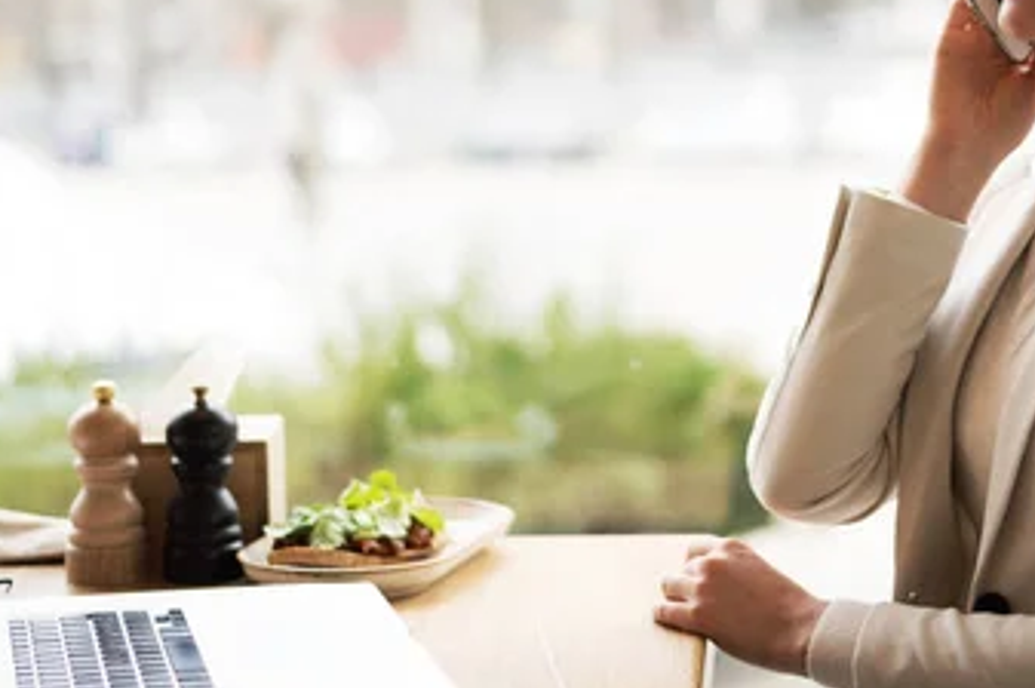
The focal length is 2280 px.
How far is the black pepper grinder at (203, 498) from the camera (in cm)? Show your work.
Edges: (202, 386), (202, 586)
True size ≈ 18.3 cm
Apparent size = 586 - 386 = 200 px
Depth = focal length · true size / apparent size = 2280 · 18.3 / 200 = 208.6 cm
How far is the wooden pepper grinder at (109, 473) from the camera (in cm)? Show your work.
Edges: (105, 380), (104, 592)
True size ≈ 19.4 cm
Apparent size = √((105 - 104)² + (592 - 380)²) = 212 px
Depth = focal length · true size / apparent size = 2280 · 19.4 / 212 = 208.6 cm
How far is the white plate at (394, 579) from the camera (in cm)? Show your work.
Edges: (249, 579), (514, 519)
True size ≈ 24.5 cm
Apparent size = √((514 - 249)² + (579 - 519)²) = 272 px
Depth = focal length · true size / apparent size = 2280 · 24.5 / 272 = 205.4 cm
